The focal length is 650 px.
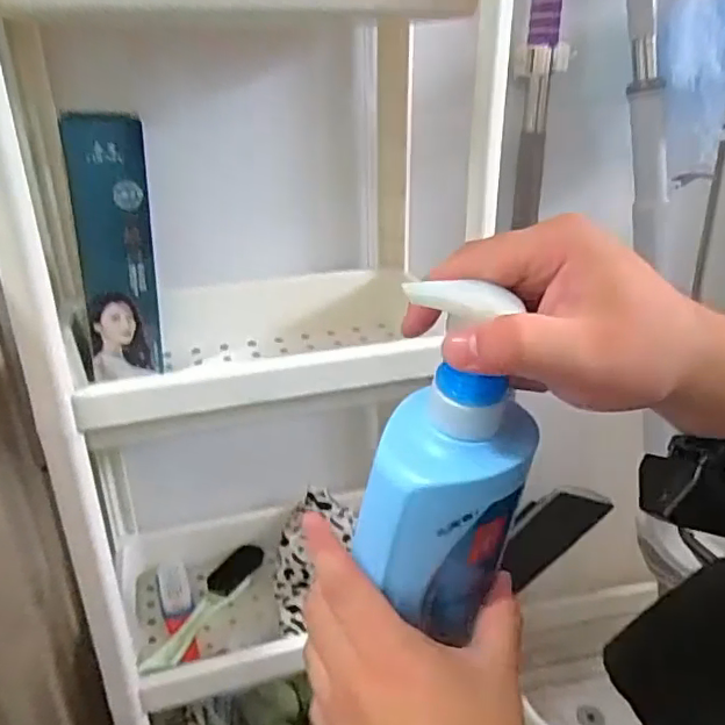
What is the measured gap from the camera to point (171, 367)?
25.87 inches

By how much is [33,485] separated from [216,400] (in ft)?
0.635

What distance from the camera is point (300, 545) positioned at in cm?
78.3

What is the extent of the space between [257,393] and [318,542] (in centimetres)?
19.4

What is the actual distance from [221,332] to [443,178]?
1.061 ft

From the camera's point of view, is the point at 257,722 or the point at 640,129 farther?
the point at 257,722

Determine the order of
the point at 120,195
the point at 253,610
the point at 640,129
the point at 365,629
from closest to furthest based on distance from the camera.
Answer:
the point at 365,629 → the point at 120,195 → the point at 640,129 → the point at 253,610

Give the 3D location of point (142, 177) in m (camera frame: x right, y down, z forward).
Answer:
(-0.183, -0.154, 0.539)

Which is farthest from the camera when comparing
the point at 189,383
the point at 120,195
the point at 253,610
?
the point at 253,610

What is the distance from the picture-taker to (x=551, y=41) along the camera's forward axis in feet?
2.277

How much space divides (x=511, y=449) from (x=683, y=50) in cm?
57.3

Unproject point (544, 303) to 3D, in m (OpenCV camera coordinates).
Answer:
(0.078, -0.025, 0.276)

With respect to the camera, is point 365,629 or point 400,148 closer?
point 365,629

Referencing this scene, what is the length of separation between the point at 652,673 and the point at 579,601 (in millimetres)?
417

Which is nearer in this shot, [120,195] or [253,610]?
[120,195]

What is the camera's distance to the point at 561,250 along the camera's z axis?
27.1 cm

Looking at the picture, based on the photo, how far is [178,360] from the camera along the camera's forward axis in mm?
667

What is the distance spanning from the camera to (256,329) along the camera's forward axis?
69.6 cm

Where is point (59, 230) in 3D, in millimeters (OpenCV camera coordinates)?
(-284, -124, 608)

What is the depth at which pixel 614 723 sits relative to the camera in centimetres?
95.4

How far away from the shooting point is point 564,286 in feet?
0.890

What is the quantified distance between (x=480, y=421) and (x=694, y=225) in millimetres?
587

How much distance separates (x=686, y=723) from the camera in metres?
0.596
